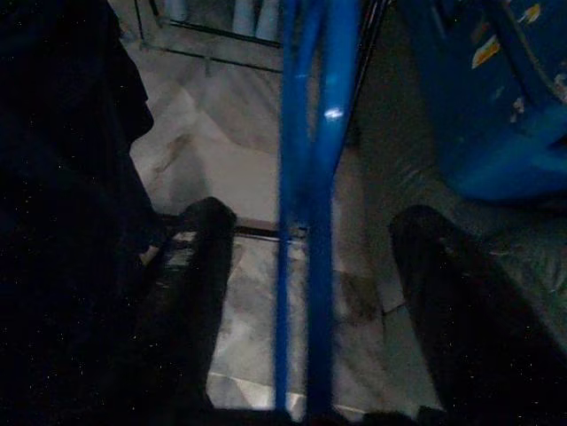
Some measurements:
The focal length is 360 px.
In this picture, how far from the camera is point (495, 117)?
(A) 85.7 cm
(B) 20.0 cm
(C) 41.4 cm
C
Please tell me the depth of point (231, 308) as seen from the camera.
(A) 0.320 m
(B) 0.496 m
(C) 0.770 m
C
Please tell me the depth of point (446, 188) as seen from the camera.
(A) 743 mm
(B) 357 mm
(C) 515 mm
C
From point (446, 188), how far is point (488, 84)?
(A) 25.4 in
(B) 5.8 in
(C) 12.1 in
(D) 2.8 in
B
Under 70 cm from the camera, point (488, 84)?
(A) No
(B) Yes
B
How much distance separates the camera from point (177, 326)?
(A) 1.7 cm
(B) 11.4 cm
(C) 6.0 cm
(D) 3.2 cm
C
